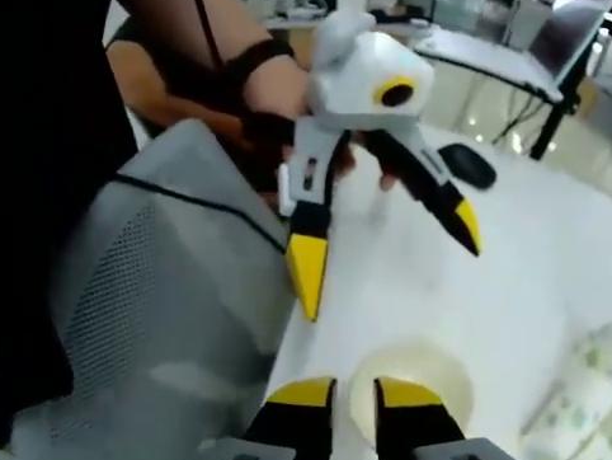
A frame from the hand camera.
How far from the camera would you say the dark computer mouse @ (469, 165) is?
about 0.324 meters
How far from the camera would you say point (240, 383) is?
about 0.213 meters
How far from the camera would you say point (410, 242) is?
about 0.276 meters
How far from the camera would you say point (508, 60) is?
about 0.354 meters
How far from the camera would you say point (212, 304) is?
about 0.211 meters
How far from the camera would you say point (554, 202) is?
about 0.301 meters
